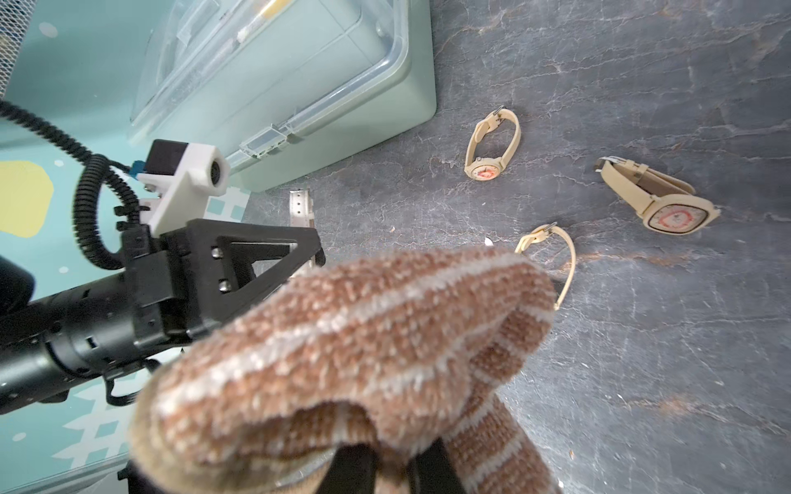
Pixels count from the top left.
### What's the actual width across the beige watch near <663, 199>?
4.1 cm

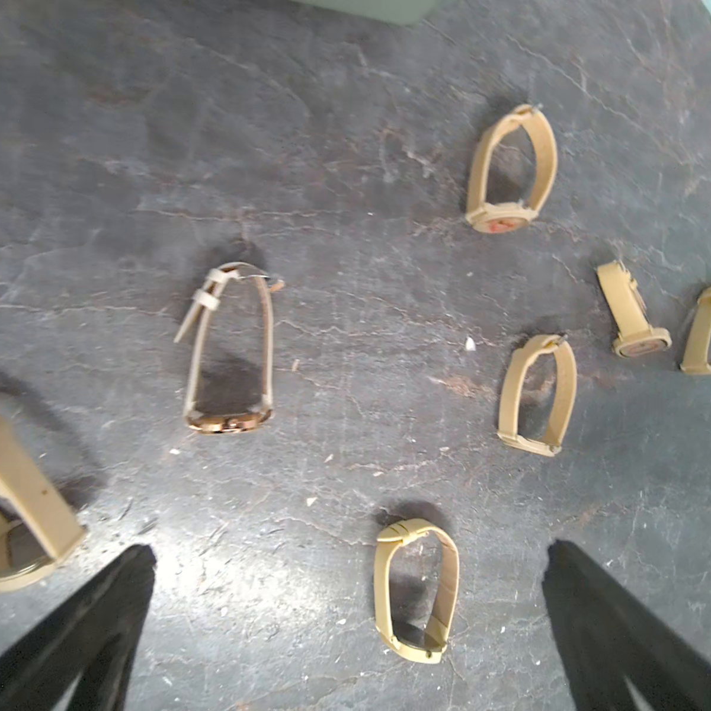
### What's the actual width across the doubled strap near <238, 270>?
3.6 cm

